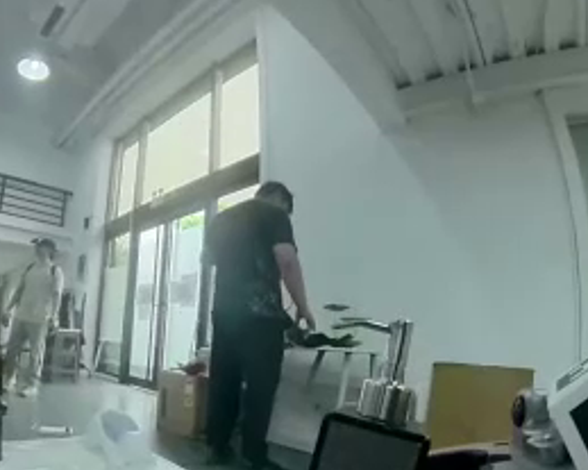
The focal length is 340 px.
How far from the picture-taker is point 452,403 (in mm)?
2109

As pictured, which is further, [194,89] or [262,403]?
[194,89]

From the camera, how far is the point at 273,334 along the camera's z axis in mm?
1880

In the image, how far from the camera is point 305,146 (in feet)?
10.697

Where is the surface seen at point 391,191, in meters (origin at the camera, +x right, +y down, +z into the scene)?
(0.713, -0.323, 2.752)

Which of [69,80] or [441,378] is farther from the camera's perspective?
[69,80]

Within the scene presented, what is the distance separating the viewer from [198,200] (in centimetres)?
425.4

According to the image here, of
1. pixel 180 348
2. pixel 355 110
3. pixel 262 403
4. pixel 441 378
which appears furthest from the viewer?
pixel 180 348

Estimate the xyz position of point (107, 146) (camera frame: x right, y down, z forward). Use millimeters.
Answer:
(-3225, -1812, 5866)

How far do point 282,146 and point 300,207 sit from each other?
2.210 feet

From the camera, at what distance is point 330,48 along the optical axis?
2.127m

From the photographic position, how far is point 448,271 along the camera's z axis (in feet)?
7.907

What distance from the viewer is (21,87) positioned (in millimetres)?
4809

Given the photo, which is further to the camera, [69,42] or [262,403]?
[69,42]

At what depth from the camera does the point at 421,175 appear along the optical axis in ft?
8.758

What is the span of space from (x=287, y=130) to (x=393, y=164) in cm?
109.1

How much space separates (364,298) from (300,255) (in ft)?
2.141

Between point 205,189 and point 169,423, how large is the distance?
2826mm

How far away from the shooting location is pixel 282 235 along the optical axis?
79.90 inches

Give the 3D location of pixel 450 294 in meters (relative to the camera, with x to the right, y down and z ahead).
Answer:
(1.038, 0.337, 2.360)

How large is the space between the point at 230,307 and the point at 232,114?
10.527ft

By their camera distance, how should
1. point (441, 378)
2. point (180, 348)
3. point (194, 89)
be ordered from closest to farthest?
1. point (441, 378)
2. point (180, 348)
3. point (194, 89)

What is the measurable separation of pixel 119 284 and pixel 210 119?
2766mm
